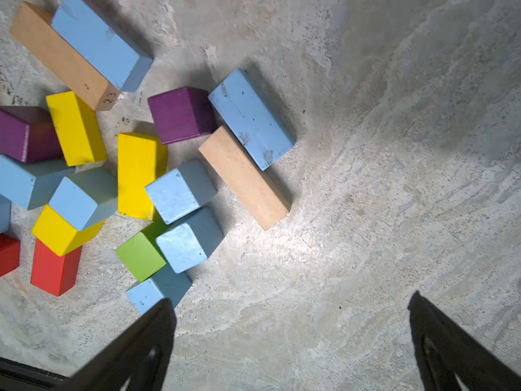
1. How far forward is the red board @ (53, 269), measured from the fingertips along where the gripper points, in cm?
Approx. 9 cm.
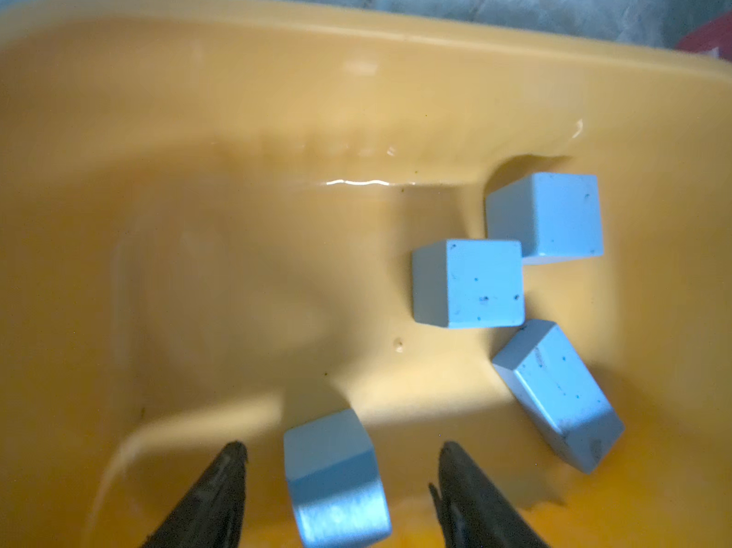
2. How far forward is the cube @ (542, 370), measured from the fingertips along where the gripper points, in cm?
Approx. 4 cm.
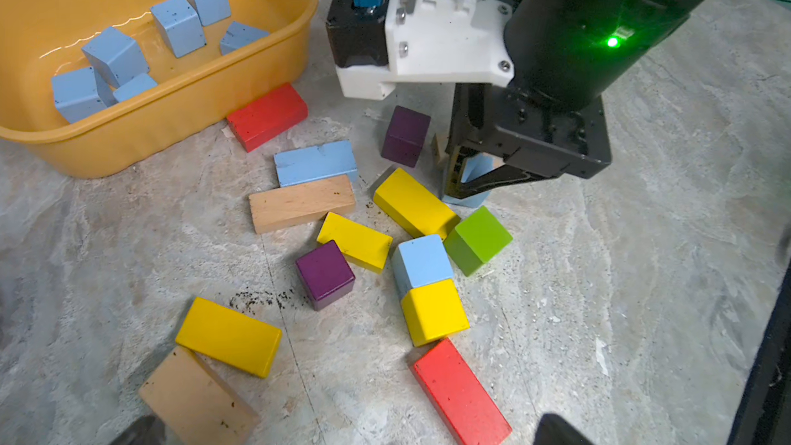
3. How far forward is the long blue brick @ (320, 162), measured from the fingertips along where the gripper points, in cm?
Approx. 21 cm.
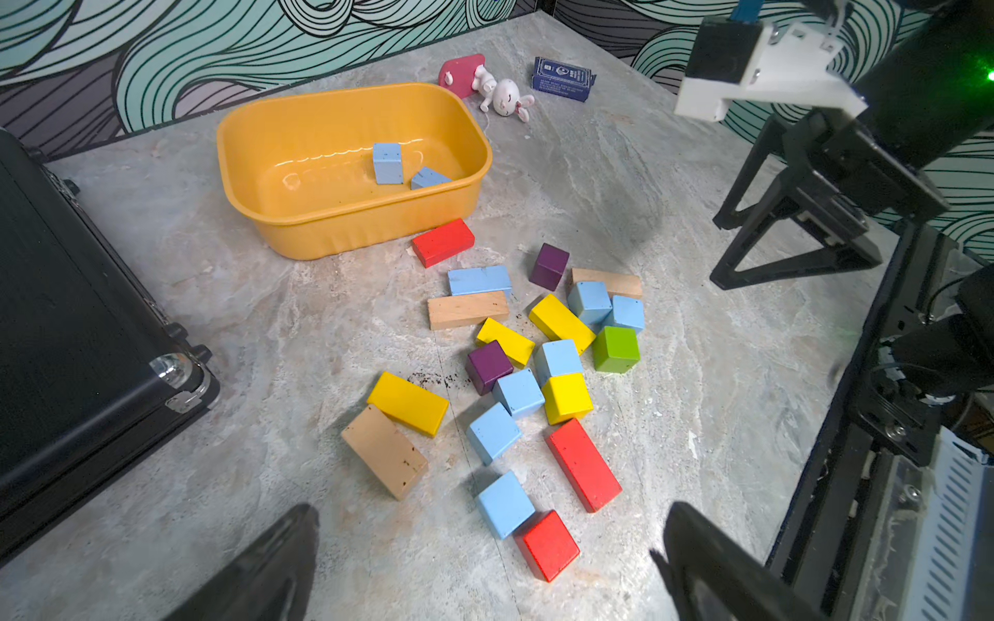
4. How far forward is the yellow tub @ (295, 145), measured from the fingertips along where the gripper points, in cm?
Approx. 36 cm.
